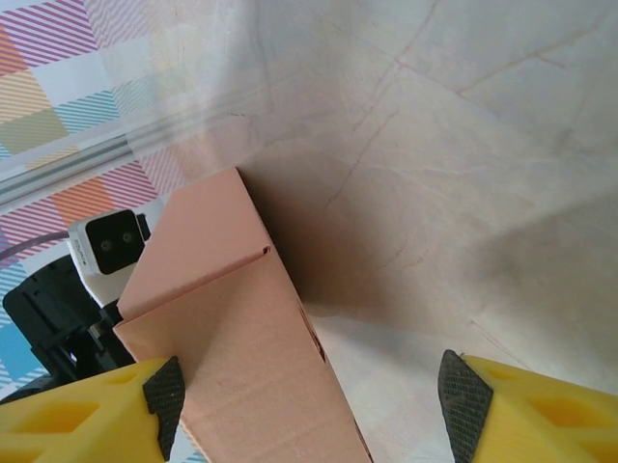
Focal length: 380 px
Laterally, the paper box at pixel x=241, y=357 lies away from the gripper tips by 0.02 m left.
